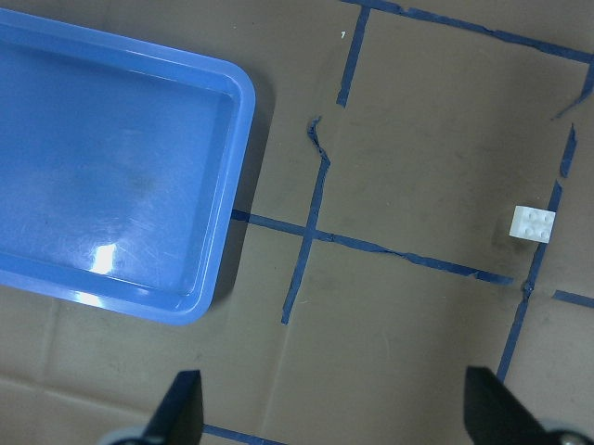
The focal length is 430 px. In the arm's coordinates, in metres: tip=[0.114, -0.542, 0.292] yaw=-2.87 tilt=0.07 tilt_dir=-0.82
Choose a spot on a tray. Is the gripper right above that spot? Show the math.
Tray: at (124, 130)
Going straight down, the gripper lands at: (320, 268)
Offset right in the image ≈ -0.201 m
Offset up in the image ≈ 0.148 m
Image right, in the arm's axes = (cos(yaw), sin(yaw)) = (cos(-2.87), sin(-2.87)) = (-0.963, -0.268)
Image up, in the arm's axes = (-sin(yaw), cos(yaw)) = (0.268, -0.963)
Move = offset right × image right + offset up × image up = -0.201 × (-0.963, -0.268) + 0.148 × (0.268, -0.963) = (0.233, -0.089) m
Target = tip + move = (0.114, -0.542) + (0.233, -0.089) = (0.347, -0.631) m
Length of the move = √(0.233² + (-0.089)²) = 0.249 m
Lined up (within 0.02 m)? 0.249 ≥ 0.02, so no
